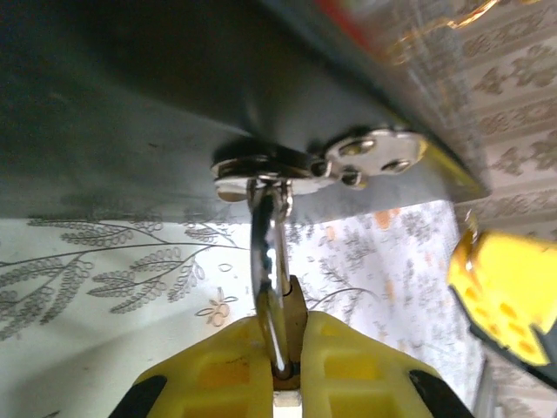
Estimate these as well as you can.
The depth of pixel [158, 143] is 5.3 cm.
The depth of pixel [137, 315] is 9.7 cm.
The depth of pixel [167, 356] is 10.2 cm.
The depth of pixel [347, 339] is 7.6 cm.
